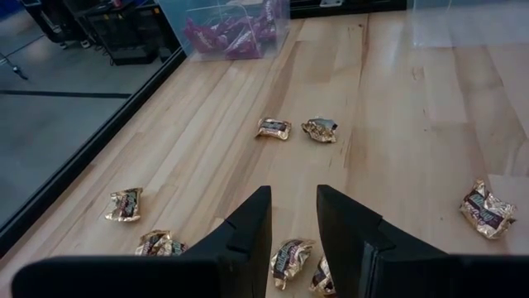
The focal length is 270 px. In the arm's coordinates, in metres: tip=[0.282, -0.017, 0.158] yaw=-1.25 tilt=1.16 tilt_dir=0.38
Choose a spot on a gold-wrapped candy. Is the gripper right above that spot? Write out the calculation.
Gold-wrapped candy: at (126, 198)
Spot straight below the gripper: below the picture
Offset right in the picture ~ -0.206 m
Offset up in the picture ~ 0.131 m
Picture right, in the arm's axes = (cos(yaw), sin(yaw)) = (cos(-1.25), sin(-1.25)) = (0.315, -0.949)
Picture up, in the arm's axes = (-sin(yaw), cos(yaw)) = (0.949, 0.315)
Move = offset right * picture right + offset up * picture up = -0.206 * (0.315, -0.949) + 0.131 * (0.949, 0.315) = (0.059, 0.237) m
New position = tip + move = (0.282, -0.017) + (0.059, 0.237) = (0.341, 0.220) m
Distance to move = sqrt(0.059**2 + 0.237**2) = 0.244 m
Lined up (within 0.02 m)? 0.244 >= 0.02, so no
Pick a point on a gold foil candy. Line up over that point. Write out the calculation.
Gold foil candy: at (488, 212)
Spot straight below the gripper: below the picture
Offset right in the picture ~ 0.169 m
Offset up in the picture ~ 0.068 m
Picture right, in the arm's axes = (cos(yaw), sin(yaw)) = (cos(-1.25), sin(-1.25)) = (0.315, -0.949)
Picture up, in the arm's axes = (-sin(yaw), cos(yaw)) = (0.949, 0.315)
Move = offset right * picture right + offset up * picture up = 0.169 * (0.315, -0.949) + 0.068 * (0.949, 0.315) = (0.118, -0.139) m
New position = tip + move = (0.282, -0.017) + (0.118, -0.139) = (0.400, -0.156) m
Distance to move = sqrt(0.118**2 + (-0.139)**2) = 0.182 m
Lined up before moving (within 0.02 m)? 0.182 >= 0.02, so no
